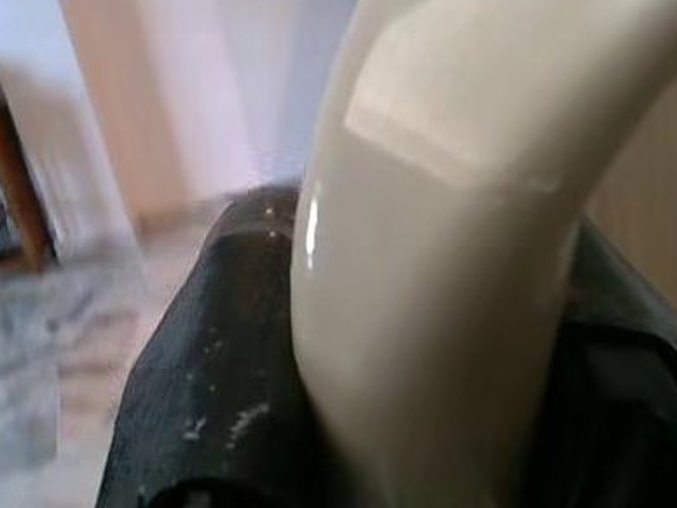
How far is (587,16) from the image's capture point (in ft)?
0.23

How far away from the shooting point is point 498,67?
7.5 centimetres

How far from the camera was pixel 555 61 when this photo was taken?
73 millimetres

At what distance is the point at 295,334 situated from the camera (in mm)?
66

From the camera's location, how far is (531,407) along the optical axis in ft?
0.22

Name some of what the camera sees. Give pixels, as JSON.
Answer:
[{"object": "handle", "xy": [478, 247]}]
